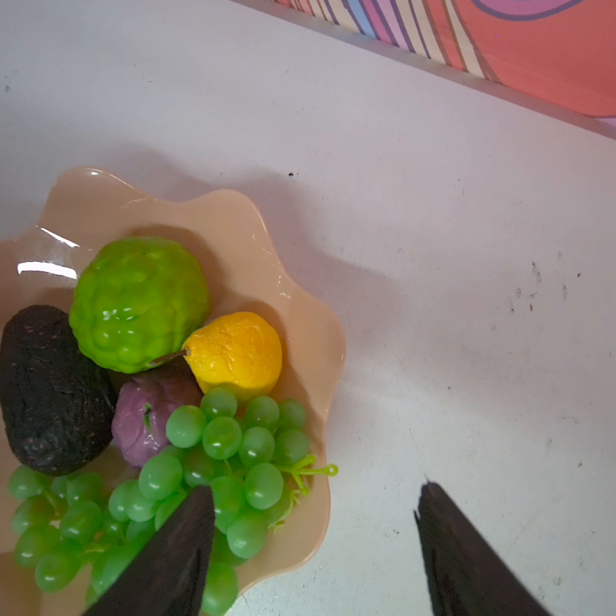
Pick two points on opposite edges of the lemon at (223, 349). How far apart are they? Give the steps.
Real span ~ 5.3 cm
Edges: (192, 333), (278, 378)
Span in pixels = sqrt((278 - 192)**2 + (378 - 333)**2) = 97 px
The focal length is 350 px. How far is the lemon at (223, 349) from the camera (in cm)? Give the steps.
Depth = focal length * real span / span in pixels = 350 * 5.3 / 97 = 19.1 cm
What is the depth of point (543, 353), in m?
0.272
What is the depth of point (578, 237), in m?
0.299
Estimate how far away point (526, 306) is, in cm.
28.0
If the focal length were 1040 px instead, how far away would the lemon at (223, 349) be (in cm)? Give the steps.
Depth = focal length * real span / span in pixels = 1040 * 5.3 / 97 = 56.8 cm
